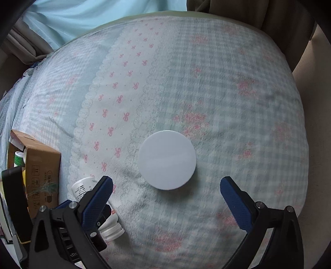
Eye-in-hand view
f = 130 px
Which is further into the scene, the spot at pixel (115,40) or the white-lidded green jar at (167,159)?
The spot at pixel (115,40)
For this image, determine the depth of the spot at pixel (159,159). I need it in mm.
141 mm
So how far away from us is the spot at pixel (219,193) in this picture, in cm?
15.4 cm
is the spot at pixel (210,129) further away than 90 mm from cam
Yes
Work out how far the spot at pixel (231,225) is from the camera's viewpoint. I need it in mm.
139 mm
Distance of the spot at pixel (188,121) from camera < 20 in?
Yes
